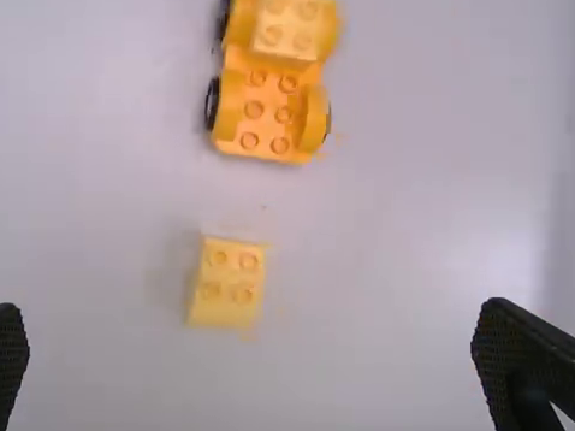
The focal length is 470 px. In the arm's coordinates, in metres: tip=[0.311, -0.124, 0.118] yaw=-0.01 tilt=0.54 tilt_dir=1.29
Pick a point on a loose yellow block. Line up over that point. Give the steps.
Loose yellow block: pixel (230, 283)
Going straight down, the gripper lands at: (207, 244)
Error right in the image: about 0.012 m
Error up in the image: about -0.019 m
Image right, in the arm's axes = (cos(yaw), sin(yaw)) = (cos(-0.01), sin(-0.01)) = (1.000, -0.010)
Image up, in the arm's axes = (-sin(yaw), cos(yaw)) = (0.010, 1.000)
Move = error right * image right + error up * image up = 0.012 * (1.000, -0.010) + (-0.019) * (0.010, 1.000) = (0.012, -0.019) m
New position = tip + move = (0.311, -0.124) + (0.012, -0.019) = (0.323, -0.143) m
Length of the move = sqrt(0.012^2 + (-0.019)^2) = 0.022 m
Lined up before the move (within 0.02 m)? 0.022 >= 0.02, so no
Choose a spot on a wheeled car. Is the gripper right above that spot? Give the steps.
Wheeled car: pixel (270, 94)
Going straight down, the gripper lands at: (207, 244)
Error right in the image: about 0.031 m
Error up in the image: about 0.074 m
Image right, in the arm's axes = (cos(yaw), sin(yaw)) = (cos(-0.01), sin(-0.01)) = (1.000, -0.010)
Image up, in the arm's axes = (-sin(yaw), cos(yaw)) = (0.010, 1.000)
Move = error right * image right + error up * image up = 0.031 * (1.000, -0.010) + 0.074 * (0.010, 1.000) = (0.032, 0.074) m
New position = tip + move = (0.311, -0.124) + (0.032, 0.074) = (0.343, -0.050) m
Length of the move = sqrt(0.032^2 + 0.074^2) = 0.081 m
Lined up (within 0.02 m)? 0.081 >= 0.02, so no
